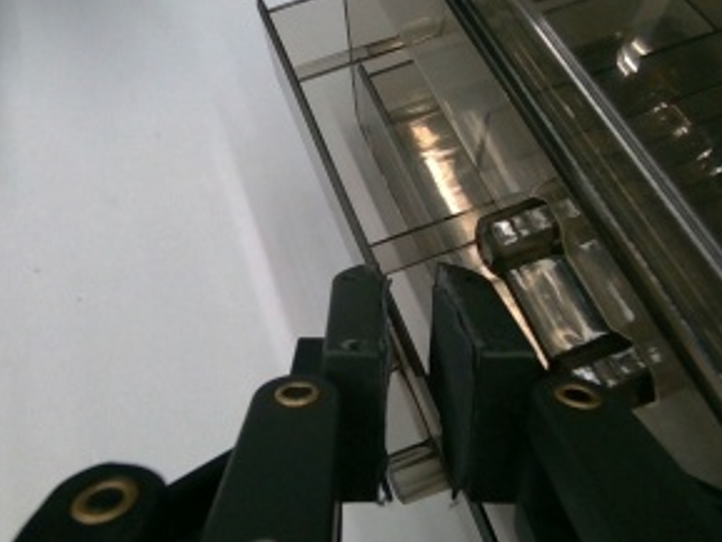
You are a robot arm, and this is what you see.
Am I right that the spot at pixel (83, 443) is closer to the camera than the spot at pixel (123, 196), or not?
A: Yes B: No
Answer: A
Does the camera see the spot at pixel (258, 68) at a greater distance than the spot at pixel (313, 203)?
A: No B: Yes
Answer: B
How far away does the spot at pixel (83, 455) sit from the point where this was shot?
A: 0.167 meters B: 0.319 meters
Answer: A
Tell me the distance between the camera and the spot at pixel (578, 530).
A: 0.109 meters B: 0.221 meters C: 0.027 meters D: 0.054 meters
Answer: D
What depth does the camera see the spot at pixel (68, 348) at?
A: 0.112 meters B: 0.300 meters C: 0.184 meters D: 0.069 meters
Answer: C
The spot at pixel (258, 68) and the spot at pixel (313, 203): distance?
A: 0.075 meters B: 0.049 meters C: 0.032 meters D: 0.021 meters
Answer: A
